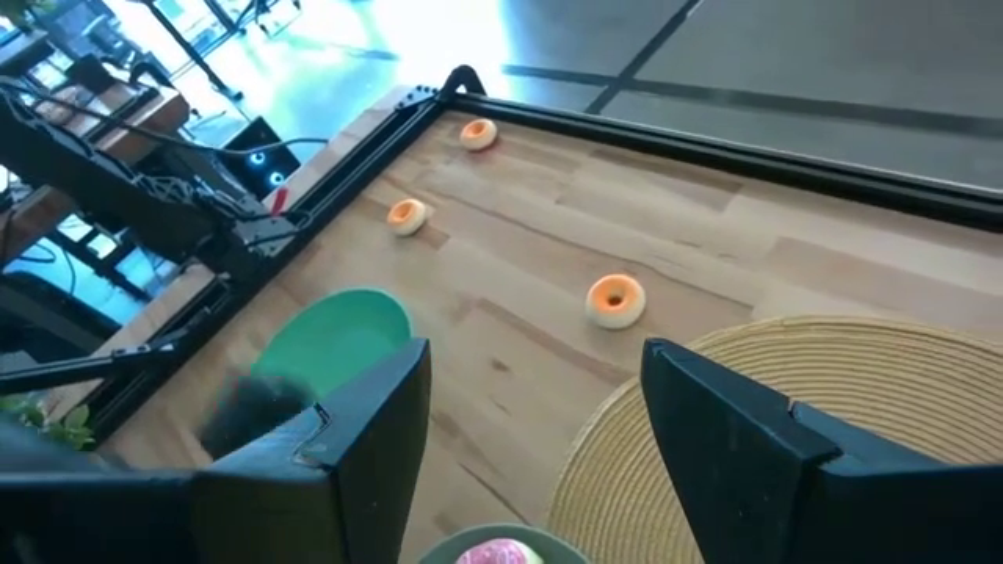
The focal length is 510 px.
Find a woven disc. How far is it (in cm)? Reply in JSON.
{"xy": [906, 378], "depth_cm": 32.1}
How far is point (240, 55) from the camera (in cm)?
425.3
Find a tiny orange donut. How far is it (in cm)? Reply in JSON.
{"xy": [615, 300], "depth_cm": 43.3}
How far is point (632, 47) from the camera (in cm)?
231.0
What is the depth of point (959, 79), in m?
1.538
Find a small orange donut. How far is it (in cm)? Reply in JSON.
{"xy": [409, 212], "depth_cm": 60.7}
